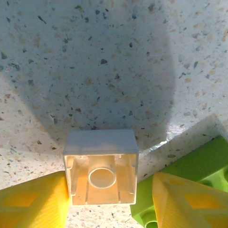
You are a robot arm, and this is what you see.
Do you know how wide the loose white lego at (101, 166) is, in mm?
Approximately 32 mm.
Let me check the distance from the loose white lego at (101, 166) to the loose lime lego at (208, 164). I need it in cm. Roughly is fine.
Approximately 5 cm.
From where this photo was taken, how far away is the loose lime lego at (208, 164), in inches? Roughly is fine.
Approximately 4 in.
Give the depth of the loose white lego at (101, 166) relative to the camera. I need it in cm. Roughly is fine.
Approximately 8 cm.
